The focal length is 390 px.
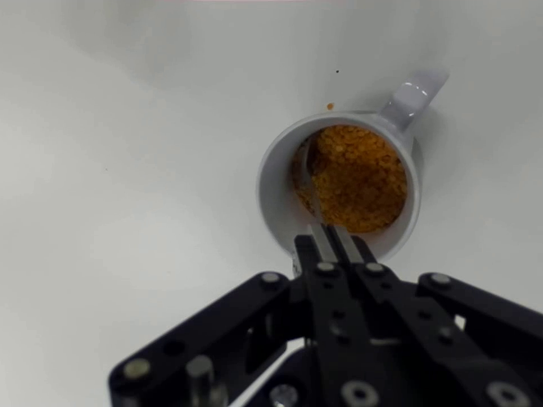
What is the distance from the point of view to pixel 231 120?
33.2cm

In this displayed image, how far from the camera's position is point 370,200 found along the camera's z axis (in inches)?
10.46

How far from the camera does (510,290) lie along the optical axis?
286 millimetres

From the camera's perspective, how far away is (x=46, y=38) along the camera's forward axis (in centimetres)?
38.5

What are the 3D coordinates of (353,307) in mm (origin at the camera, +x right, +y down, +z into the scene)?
(21, 27, 101)

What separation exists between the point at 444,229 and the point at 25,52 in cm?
44.3

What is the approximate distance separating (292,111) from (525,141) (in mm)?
159

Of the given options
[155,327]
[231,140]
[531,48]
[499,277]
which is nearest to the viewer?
[531,48]

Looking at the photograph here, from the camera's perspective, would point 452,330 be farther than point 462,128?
No

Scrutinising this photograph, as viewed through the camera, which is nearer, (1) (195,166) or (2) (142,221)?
(1) (195,166)

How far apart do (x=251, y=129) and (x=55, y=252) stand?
31.1cm

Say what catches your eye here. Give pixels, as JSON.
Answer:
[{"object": "thin spoon", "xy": [315, 198]}]

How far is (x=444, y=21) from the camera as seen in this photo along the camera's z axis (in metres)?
0.259

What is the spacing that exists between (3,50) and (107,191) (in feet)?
0.652

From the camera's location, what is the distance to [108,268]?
1.424 ft

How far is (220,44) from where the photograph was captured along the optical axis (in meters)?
0.318

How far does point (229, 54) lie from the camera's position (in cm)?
31.7

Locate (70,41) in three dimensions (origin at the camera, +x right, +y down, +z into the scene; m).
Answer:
(-0.199, -0.161, 0.375)
